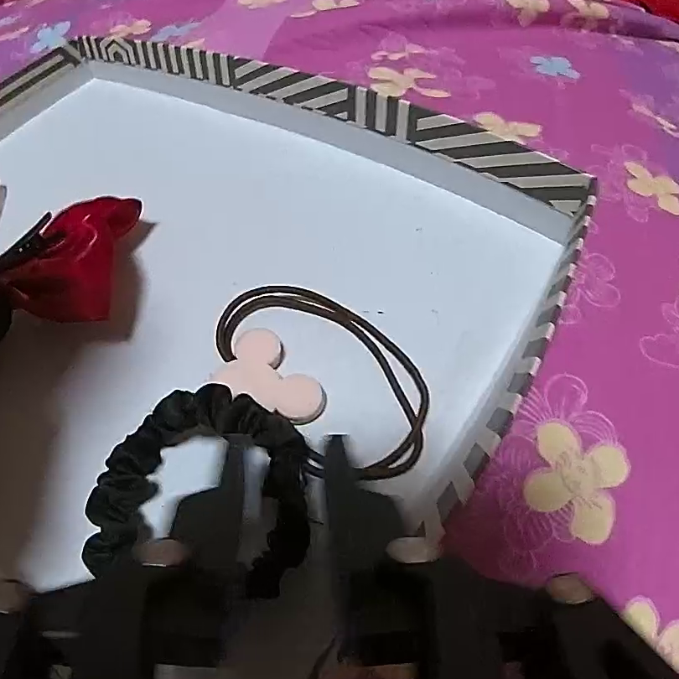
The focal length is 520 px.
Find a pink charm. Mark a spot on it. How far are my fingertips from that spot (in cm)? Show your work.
Where the fingertips would meet: pixel (278, 464), depth ≈ 12.9 cm
Pink charm: pixel (258, 352), depth ≈ 16.6 cm
Forward = object depth - fingertip depth = 16.6 - 12.9 = 3.7 cm
Right of the fingertips ≈ -0.6 cm
Down from the fingertips ≈ -2.7 cm
Straight-line distance = sqrt(forward^2 + right^2 + down^2) = sqrt(3.7^2 + (-0.6)^2 + (-2.7)^2) = 4.6 cm
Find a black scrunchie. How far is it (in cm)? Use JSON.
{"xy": [123, 488], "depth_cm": 14.2}
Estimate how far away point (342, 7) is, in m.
0.35
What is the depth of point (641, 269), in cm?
17.7
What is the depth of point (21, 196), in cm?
24.7
